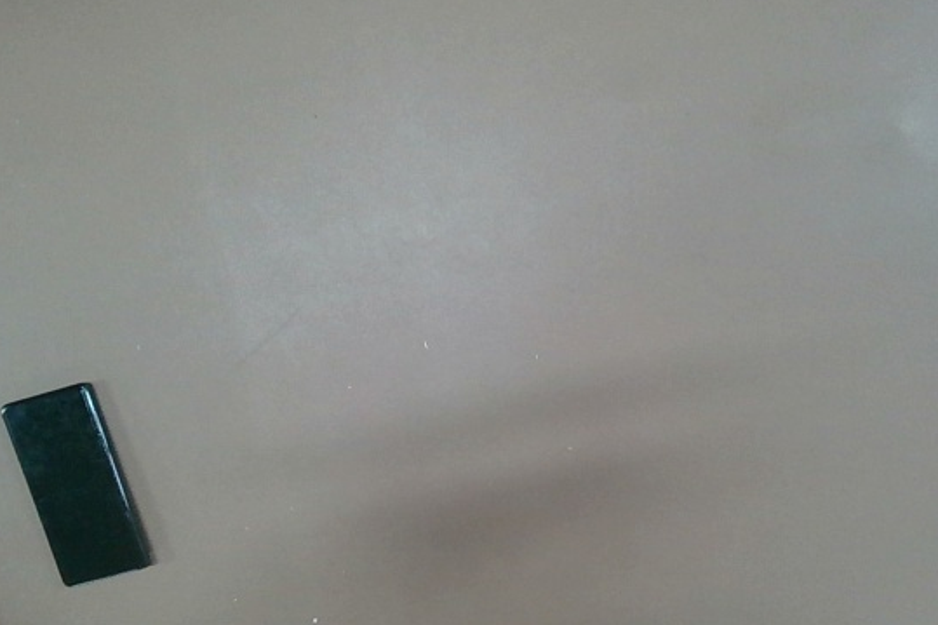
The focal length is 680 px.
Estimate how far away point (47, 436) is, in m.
0.537
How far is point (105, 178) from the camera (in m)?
0.515
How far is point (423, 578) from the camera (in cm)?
56.5
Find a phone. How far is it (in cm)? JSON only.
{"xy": [56, 427], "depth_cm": 53.6}
